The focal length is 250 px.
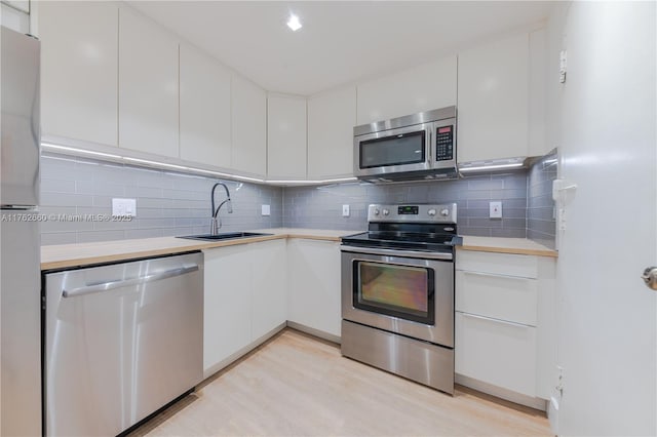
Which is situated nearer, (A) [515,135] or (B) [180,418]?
(B) [180,418]

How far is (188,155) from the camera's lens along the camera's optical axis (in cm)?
170

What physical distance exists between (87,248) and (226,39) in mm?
1483

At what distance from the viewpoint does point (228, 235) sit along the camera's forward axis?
7.14 feet

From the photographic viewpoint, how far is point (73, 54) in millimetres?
1184

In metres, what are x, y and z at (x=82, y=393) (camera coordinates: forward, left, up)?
(1.01, 0.99, -0.71)

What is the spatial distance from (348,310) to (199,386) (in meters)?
1.05

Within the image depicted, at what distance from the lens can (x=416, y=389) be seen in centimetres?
153

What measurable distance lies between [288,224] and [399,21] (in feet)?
6.87

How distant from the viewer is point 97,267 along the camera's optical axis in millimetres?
1048

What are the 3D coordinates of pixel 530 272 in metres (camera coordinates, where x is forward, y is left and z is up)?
(1.31, -1.06, -0.28)

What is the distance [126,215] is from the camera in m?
1.62

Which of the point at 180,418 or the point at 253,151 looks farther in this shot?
the point at 253,151

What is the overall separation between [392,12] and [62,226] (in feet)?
7.18

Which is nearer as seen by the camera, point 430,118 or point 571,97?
point 571,97

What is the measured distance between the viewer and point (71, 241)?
139 cm

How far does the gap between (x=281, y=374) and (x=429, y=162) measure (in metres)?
1.76

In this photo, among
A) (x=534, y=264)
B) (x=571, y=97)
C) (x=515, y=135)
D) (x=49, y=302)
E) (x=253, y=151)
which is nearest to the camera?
(x=49, y=302)

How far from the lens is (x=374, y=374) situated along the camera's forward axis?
1664mm

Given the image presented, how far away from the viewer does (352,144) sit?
2.16 metres

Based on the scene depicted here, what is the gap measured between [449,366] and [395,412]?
1.35 feet

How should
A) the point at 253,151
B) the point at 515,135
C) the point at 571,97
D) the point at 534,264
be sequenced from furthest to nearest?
the point at 253,151, the point at 515,135, the point at 534,264, the point at 571,97

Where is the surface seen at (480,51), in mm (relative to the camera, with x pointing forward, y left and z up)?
(1650, -1008, 1103)
